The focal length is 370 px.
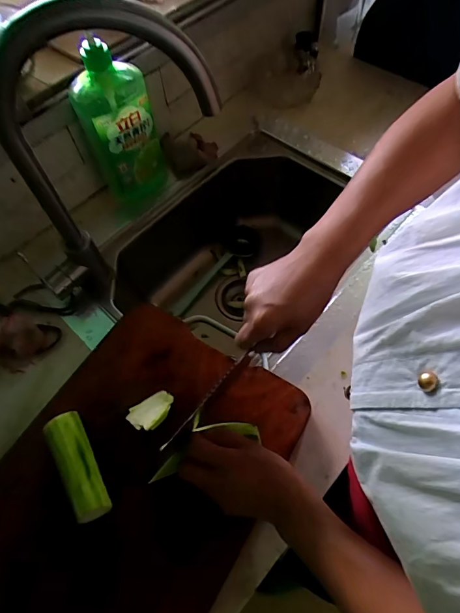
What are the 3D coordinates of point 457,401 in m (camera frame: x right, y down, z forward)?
(0.124, 0.052, 0.203)

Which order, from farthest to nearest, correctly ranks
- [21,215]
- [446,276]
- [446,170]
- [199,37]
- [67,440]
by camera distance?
[199,37]
[21,215]
[67,440]
[446,170]
[446,276]

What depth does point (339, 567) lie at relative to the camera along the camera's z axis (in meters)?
0.302

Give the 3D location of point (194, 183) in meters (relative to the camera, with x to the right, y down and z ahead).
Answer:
(-0.065, -0.227, 0.683)

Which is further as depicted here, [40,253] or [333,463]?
[40,253]

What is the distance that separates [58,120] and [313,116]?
46.3cm

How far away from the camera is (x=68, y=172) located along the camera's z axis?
60.7 cm

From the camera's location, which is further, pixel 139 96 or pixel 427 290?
pixel 139 96

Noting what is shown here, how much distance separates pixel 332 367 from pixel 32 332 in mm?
419

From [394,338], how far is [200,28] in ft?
2.290

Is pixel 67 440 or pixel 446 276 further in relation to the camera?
pixel 67 440

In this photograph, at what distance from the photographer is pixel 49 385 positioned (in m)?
0.511

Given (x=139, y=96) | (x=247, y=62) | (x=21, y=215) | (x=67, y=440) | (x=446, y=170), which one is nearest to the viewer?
(x=446, y=170)

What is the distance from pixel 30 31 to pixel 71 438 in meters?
0.389

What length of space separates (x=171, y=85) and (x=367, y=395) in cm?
62.6

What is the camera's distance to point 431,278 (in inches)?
8.91

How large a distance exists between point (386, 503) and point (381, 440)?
0.117 ft

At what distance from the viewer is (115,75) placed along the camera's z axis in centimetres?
53.6

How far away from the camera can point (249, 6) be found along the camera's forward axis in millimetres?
732

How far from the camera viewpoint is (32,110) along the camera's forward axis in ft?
1.811

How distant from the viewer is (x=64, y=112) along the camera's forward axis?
565 mm

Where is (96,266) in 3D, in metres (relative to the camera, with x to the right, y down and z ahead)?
(-0.200, -0.060, 0.559)

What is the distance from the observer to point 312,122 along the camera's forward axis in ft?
2.372
